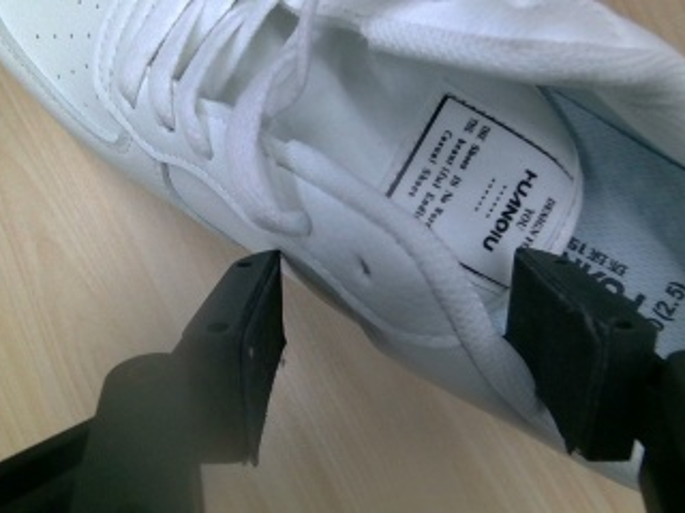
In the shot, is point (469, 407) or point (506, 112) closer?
point (506, 112)

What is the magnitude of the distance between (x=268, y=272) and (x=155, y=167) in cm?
5.5

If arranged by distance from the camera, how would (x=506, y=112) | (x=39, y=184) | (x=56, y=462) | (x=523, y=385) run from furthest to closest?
(x=39, y=184) → (x=506, y=112) → (x=523, y=385) → (x=56, y=462)

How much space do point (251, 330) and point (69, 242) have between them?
0.16 m

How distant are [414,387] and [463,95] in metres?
0.11

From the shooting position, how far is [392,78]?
0.363 feet

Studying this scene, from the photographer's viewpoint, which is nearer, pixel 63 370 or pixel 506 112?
pixel 506 112

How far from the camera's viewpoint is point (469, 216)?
0.11 meters

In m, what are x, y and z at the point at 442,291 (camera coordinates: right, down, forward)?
(0.018, 0.006, 0.083)

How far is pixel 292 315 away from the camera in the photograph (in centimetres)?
18.4

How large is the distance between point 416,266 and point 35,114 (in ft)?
0.62

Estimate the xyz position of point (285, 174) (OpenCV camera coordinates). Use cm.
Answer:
(-1.3, -1.8, 10.4)

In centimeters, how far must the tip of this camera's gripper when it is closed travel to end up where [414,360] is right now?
1.8

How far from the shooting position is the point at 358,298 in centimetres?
11.1

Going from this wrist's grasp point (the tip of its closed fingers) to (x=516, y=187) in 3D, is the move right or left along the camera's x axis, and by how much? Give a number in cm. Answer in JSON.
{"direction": "right", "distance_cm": 3.1}

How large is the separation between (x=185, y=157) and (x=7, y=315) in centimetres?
14.5

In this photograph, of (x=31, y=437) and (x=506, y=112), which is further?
(x=31, y=437)

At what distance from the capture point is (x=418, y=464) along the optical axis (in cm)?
18.0

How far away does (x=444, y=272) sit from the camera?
83 millimetres

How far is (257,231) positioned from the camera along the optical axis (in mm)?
98

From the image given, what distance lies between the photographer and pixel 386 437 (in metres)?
0.18

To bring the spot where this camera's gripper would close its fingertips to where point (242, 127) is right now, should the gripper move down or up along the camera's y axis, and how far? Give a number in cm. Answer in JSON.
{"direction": "up", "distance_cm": 3.6}

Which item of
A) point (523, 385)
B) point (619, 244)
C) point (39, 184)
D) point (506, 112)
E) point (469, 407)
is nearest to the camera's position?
point (523, 385)

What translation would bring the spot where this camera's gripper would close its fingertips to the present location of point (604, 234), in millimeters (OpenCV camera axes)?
(65, -15, 21)

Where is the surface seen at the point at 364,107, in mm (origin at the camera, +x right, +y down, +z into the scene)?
(6, -36, 112)

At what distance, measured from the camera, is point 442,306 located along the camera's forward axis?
0.282 ft

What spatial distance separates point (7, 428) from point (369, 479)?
0.16 metres
